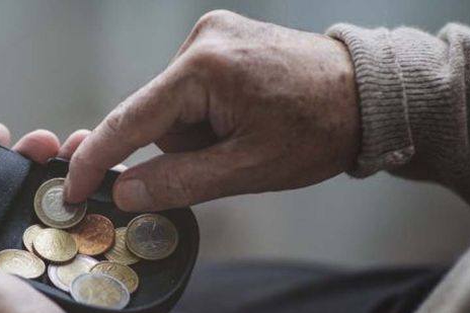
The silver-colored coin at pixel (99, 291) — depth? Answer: 53.3 cm
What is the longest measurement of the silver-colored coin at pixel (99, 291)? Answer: 2.6 cm
